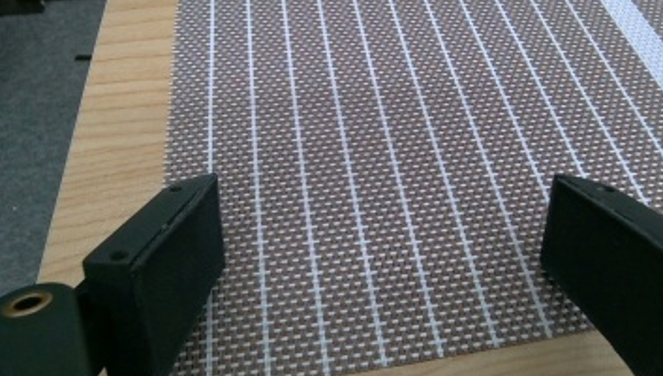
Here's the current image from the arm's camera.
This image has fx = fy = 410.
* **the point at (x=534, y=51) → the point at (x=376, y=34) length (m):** 0.053
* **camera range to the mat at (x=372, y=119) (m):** 0.121
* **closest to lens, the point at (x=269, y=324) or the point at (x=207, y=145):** point at (x=269, y=324)
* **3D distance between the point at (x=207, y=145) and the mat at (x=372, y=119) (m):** 0.049
